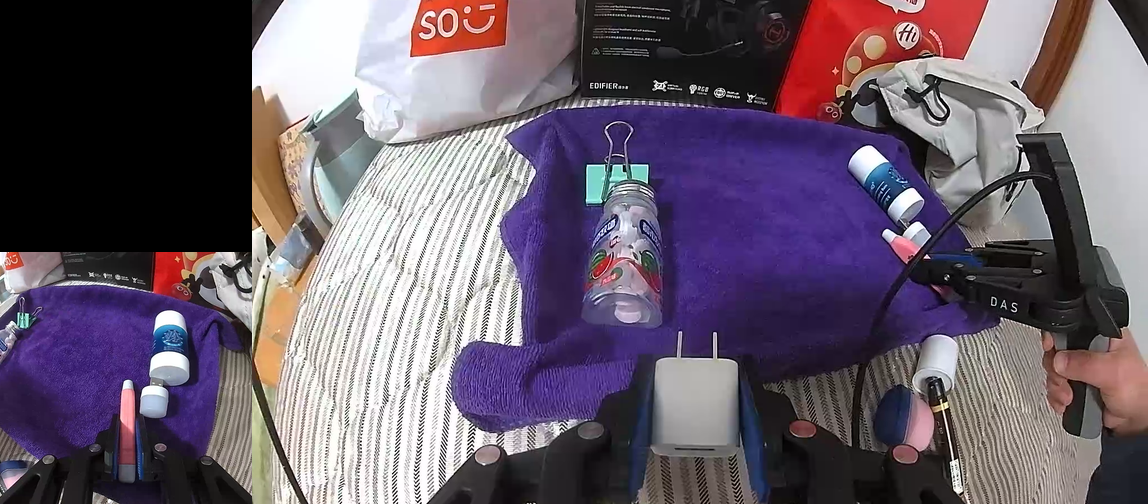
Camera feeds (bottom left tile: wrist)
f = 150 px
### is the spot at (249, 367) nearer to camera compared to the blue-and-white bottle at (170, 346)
No.

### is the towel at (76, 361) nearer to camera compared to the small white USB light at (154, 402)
No.

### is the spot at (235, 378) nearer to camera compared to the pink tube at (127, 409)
No.

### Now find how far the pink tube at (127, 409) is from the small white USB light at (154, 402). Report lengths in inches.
I'd say 0.9 inches.

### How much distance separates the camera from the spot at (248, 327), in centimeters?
That's 9.4 centimeters.

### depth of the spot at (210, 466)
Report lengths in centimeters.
The spot at (210, 466) sits about 5.9 centimeters away.

